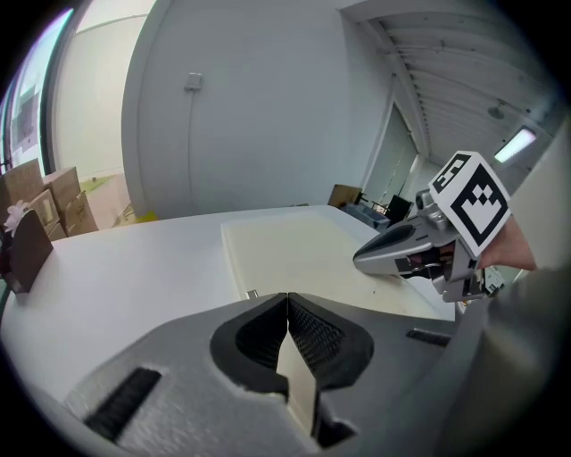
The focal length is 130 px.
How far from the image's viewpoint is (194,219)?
31.3 cm

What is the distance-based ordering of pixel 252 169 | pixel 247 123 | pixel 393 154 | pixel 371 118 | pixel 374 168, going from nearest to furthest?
pixel 247 123, pixel 252 169, pixel 371 118, pixel 374 168, pixel 393 154

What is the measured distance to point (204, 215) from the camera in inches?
13.29

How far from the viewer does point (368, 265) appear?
0.515ft

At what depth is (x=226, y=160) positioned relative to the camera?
0.73 meters

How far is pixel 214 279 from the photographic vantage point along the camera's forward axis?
196 millimetres

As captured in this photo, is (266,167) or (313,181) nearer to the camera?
(266,167)

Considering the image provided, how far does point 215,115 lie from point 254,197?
590 mm

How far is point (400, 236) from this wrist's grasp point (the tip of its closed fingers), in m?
0.17

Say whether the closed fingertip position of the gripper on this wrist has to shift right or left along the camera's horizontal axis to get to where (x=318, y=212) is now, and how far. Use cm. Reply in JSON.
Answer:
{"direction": "right", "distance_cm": 11.7}

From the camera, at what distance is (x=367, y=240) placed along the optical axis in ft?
1.29

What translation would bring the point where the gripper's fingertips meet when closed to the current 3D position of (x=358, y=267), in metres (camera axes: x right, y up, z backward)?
(0.092, -0.002, -0.061)

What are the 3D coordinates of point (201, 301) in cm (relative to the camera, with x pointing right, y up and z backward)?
(-12.2, -10.6, -16.1)

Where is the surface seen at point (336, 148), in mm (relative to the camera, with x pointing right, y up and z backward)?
(474, 743, -1116)

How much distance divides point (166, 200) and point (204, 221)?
0.63 m

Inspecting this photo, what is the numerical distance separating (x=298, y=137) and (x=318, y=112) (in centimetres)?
28.1

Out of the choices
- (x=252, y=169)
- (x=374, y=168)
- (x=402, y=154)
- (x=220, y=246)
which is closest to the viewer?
(x=220, y=246)

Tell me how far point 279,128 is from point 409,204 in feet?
9.09

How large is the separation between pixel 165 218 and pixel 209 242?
2.456 feet

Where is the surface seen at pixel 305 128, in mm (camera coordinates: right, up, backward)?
(143, 733, -864)

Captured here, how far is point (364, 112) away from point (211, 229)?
171.8 centimetres

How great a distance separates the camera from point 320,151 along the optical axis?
3.432 ft

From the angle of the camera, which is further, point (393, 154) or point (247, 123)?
point (393, 154)

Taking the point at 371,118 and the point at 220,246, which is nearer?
the point at 220,246

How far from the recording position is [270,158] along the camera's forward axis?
0.87 meters

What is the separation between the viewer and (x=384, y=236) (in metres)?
0.18
